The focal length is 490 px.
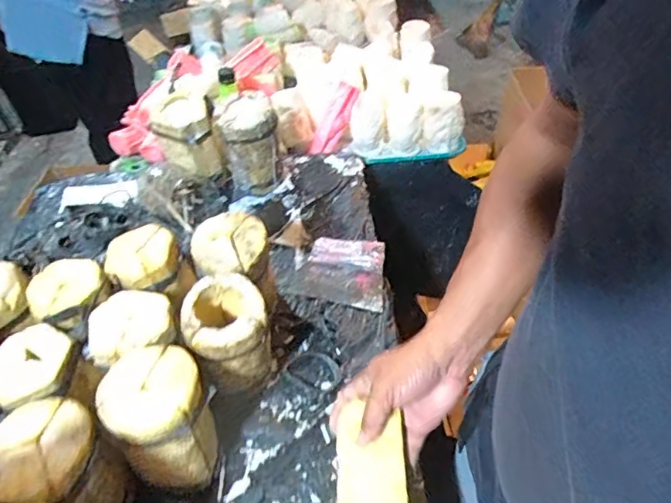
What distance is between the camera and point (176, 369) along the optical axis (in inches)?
18.55

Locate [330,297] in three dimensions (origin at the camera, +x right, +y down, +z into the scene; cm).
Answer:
(-0.8, 6.5, 70.5)

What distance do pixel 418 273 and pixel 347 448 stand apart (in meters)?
0.686

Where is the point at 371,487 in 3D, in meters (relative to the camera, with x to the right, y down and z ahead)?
(0.033, 0.216, 0.453)

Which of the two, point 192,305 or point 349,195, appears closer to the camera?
point 192,305

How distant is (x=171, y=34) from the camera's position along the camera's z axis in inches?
78.58

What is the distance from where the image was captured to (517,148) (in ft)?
1.506

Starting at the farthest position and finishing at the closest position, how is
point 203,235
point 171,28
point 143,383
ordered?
point 171,28 > point 203,235 > point 143,383

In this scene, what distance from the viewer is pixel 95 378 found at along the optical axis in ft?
1.764

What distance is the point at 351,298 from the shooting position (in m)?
0.700

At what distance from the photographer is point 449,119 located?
90.8cm

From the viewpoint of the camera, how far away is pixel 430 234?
3.472 feet

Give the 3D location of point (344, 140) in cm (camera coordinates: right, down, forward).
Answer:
(1.8, -21.2, 94.9)

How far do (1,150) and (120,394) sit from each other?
2118mm

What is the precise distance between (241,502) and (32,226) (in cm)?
60.4

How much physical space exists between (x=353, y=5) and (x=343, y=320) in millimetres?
950

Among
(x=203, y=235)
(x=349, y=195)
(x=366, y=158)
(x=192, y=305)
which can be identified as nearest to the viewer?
(x=192, y=305)

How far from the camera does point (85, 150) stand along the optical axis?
214.6cm

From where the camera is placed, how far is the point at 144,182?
78.8 cm

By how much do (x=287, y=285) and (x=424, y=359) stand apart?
12.35 inches

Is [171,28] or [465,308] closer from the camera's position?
[465,308]

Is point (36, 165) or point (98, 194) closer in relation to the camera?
point (98, 194)

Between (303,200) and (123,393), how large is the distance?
468mm
